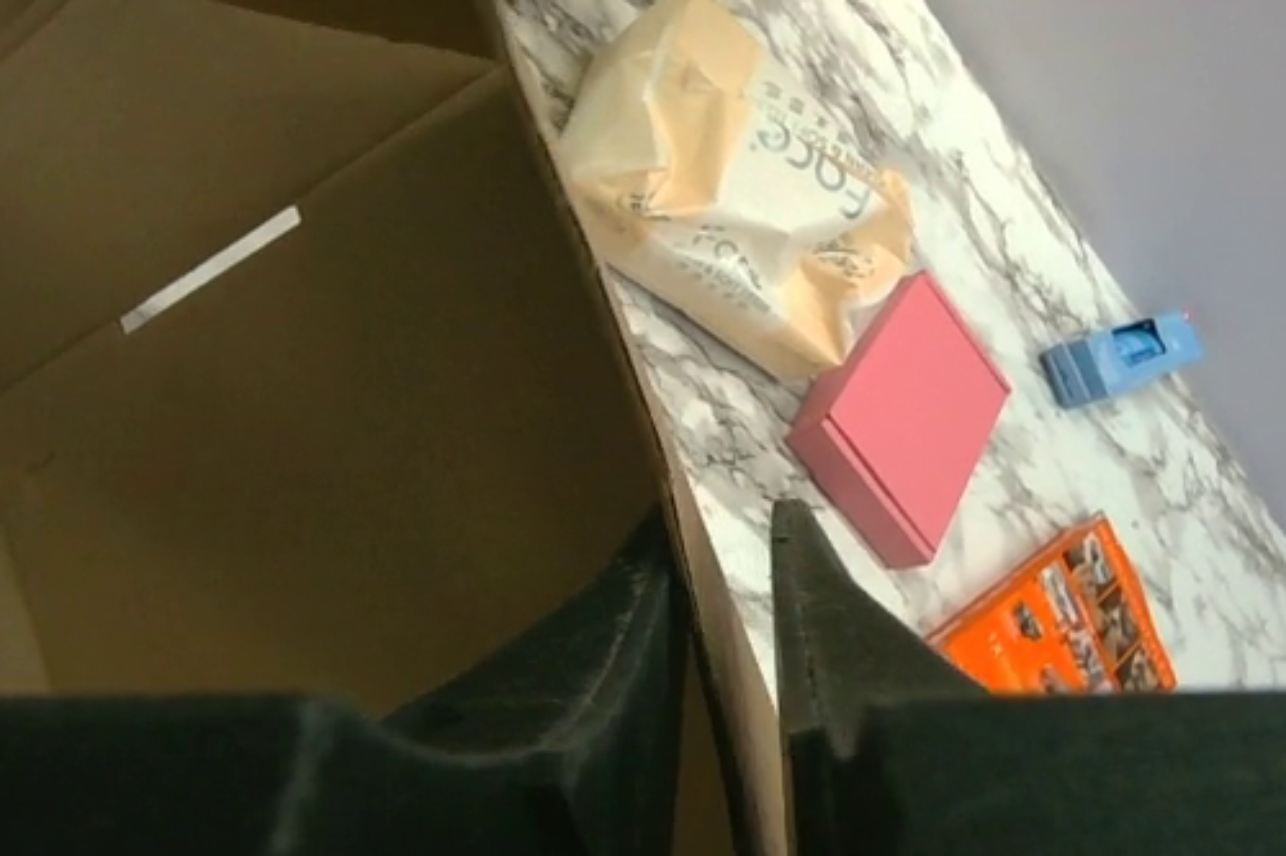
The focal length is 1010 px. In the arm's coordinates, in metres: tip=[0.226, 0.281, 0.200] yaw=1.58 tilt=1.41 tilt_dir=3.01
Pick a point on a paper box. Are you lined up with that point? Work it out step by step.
Paper box: at (893, 430)
Spot straight below the gripper: (306, 707)
Gap right in the image: about 0.215 m
Gap up in the image: about 0.139 m
Image right, in the arm's axes = (cos(yaw), sin(yaw)) = (cos(1.58), sin(1.58)) = (-0.009, 1.000)
Image up, in the arm's axes = (-sin(yaw), cos(yaw)) = (-1.000, -0.009)
Move = gap right * image right + gap up * image up = 0.215 * (-0.009, 1.000) + 0.139 * (-1.000, -0.009) = (-0.141, 0.214) m
Goal = tip + move = (0.226, 0.281) + (-0.141, 0.214) = (0.085, 0.495) m
Distance to move = sqrt((-0.141)^2 + 0.214^2) = 0.256 m
Lined up (within 0.02 m)? 0.256 >= 0.02, so no
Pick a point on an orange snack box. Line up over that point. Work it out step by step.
Orange snack box: at (1063, 628)
Spot straight below the gripper: (306, 707)
Gap right in the image: about 0.334 m
Gap up in the image: about 0.072 m
Image right, in the arm's axes = (cos(yaw), sin(yaw)) = (cos(1.58), sin(1.58)) = (-0.009, 1.000)
Image up, in the arm's axes = (-sin(yaw), cos(yaw)) = (-1.000, -0.009)
Move = gap right * image right + gap up * image up = 0.334 * (-0.009, 1.000) + 0.072 * (-1.000, -0.009) = (-0.075, 0.333) m
Goal = tip + move = (0.226, 0.281) + (-0.075, 0.333) = (0.151, 0.614) m
Distance to move = sqrt((-0.075)^2 + 0.333^2) = 0.341 m
Lined up before moving (within 0.02 m)? 0.341 >= 0.02, so no
